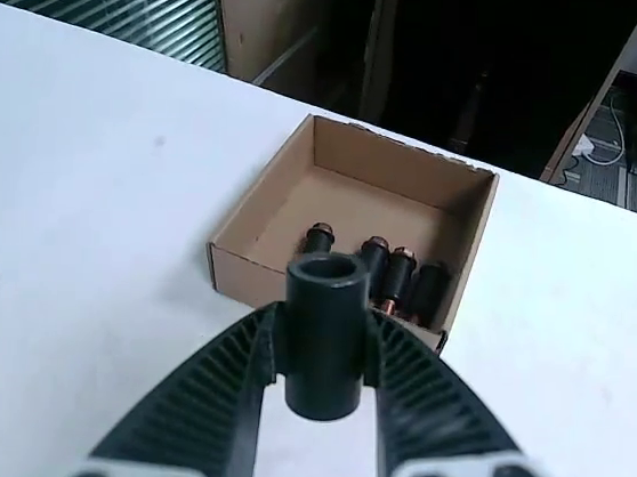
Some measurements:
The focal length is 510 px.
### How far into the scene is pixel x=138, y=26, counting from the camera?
96.0 cm.

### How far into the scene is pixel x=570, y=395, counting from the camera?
31.3 cm.

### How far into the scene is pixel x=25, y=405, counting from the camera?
29.3 cm.

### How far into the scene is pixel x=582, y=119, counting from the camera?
109.4 cm.

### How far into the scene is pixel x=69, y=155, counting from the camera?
43.3 cm.

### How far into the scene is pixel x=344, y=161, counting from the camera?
42.4 cm.

